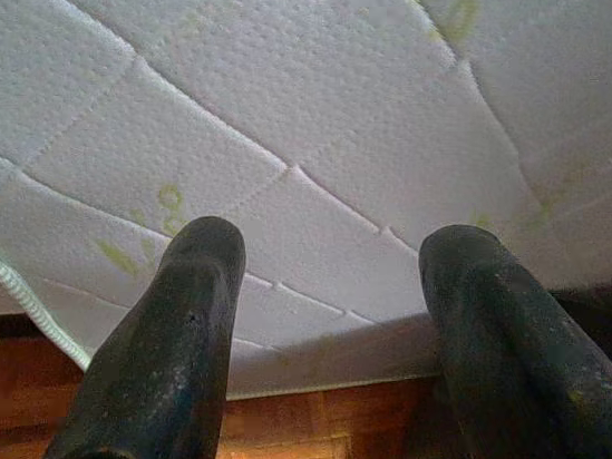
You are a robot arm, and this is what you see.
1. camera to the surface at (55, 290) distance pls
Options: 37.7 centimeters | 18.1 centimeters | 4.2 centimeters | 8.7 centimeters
37.7 centimeters
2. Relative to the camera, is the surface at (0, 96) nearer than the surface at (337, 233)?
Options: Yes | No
Yes
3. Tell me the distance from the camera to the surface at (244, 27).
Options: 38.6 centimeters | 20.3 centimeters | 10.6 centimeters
20.3 centimeters
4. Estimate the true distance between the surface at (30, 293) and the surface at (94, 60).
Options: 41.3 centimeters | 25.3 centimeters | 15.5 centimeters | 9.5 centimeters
25.3 centimeters
